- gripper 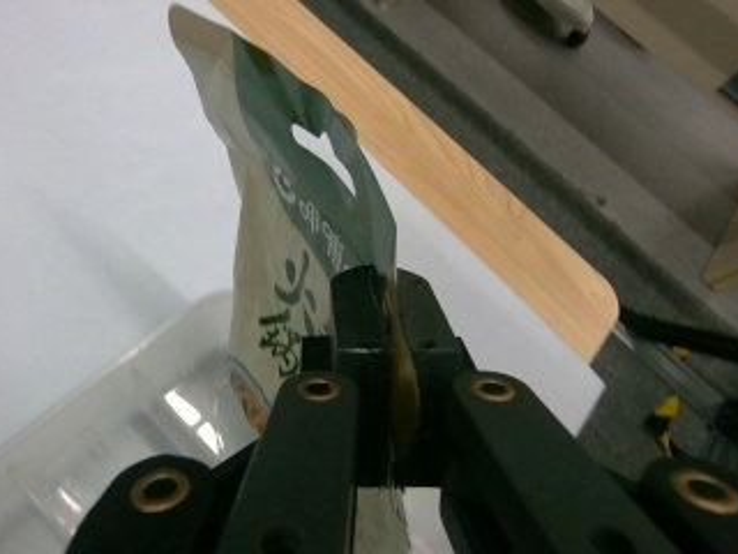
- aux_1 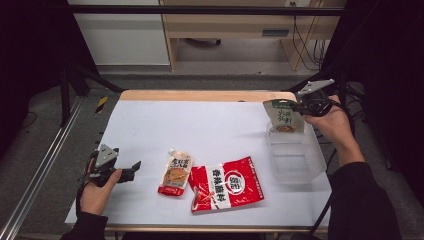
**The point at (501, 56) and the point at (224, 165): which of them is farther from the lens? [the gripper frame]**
The point at (501, 56)

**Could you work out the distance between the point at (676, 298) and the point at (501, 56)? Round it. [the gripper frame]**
0.82 m

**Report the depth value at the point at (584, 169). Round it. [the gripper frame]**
1.40 m

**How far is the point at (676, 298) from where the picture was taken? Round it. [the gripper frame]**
1.30 m

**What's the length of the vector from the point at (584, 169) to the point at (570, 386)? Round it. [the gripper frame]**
1.23 m

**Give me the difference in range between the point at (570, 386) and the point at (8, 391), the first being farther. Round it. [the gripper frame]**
0.11 m

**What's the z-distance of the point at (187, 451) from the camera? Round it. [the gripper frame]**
0.23 m

